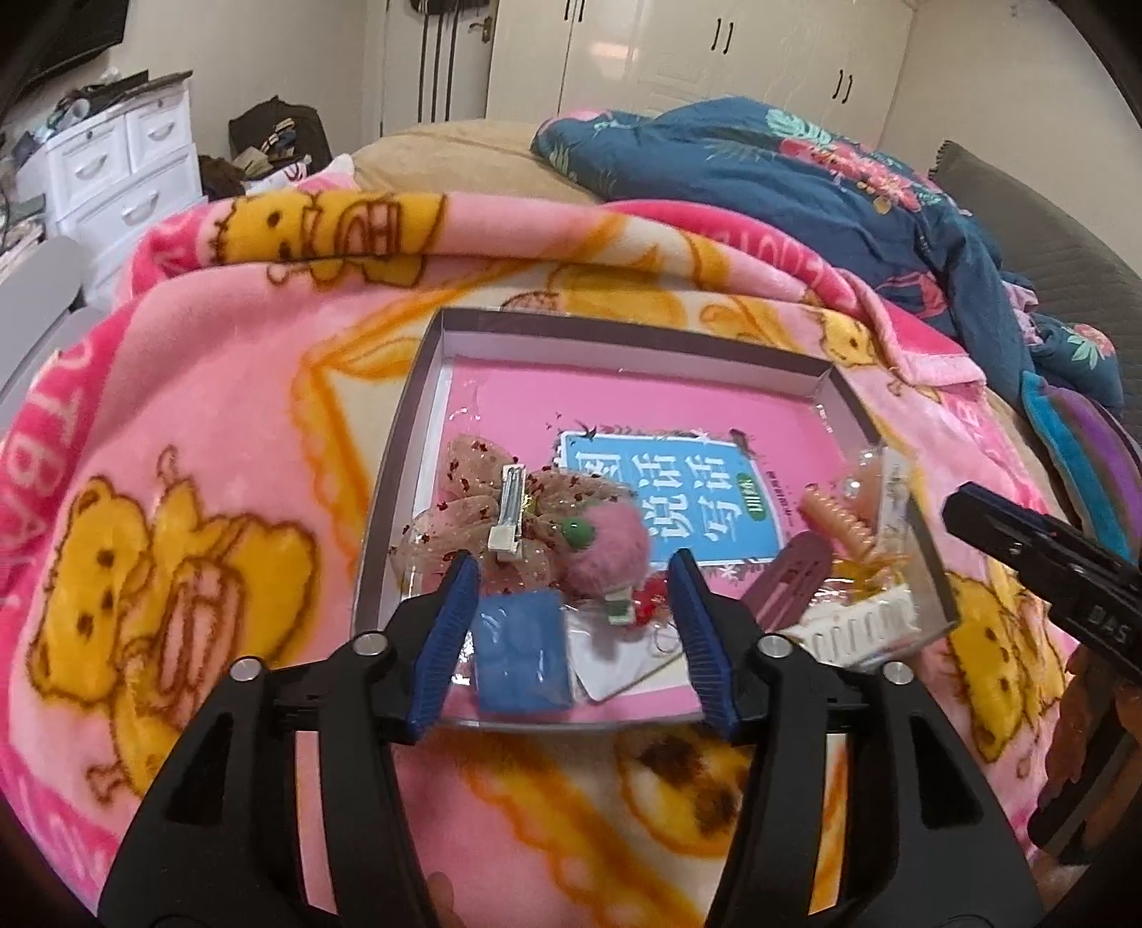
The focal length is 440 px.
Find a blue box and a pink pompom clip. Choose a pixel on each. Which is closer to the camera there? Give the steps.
Blue box: pixel (522, 654), depth ≈ 13.5 cm
Pink pompom clip: pixel (614, 543), depth ≈ 16.6 cm
Comparison: 13.5 < 16.6
Closer: blue box
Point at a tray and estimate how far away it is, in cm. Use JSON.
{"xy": [400, 457], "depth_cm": 19.4}
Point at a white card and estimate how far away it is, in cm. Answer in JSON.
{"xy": [622, 661], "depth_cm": 16.5}
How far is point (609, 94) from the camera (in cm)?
180.2
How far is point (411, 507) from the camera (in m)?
0.201
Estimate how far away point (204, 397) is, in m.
0.217
